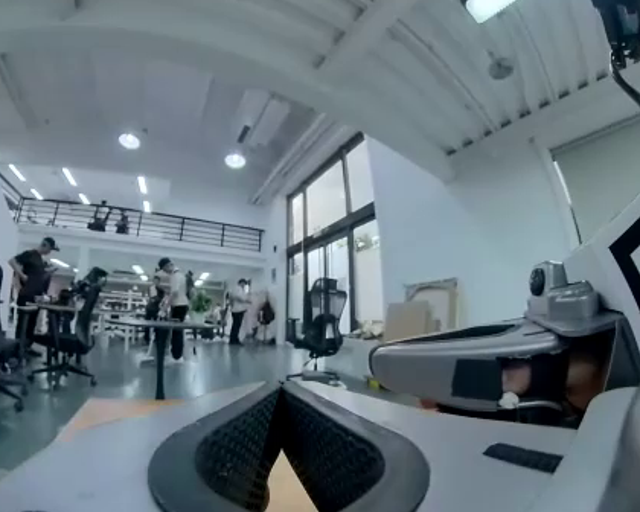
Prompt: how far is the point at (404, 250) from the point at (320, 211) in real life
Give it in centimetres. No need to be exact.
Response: 285 centimetres

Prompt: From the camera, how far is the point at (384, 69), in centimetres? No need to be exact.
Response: 159 centimetres

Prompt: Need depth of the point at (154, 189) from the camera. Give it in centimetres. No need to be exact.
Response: 568 centimetres

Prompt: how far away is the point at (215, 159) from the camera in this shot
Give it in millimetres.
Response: 6052 millimetres

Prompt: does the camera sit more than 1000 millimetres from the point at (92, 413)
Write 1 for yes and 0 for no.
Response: 0

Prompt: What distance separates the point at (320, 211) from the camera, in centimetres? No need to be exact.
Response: 561 centimetres

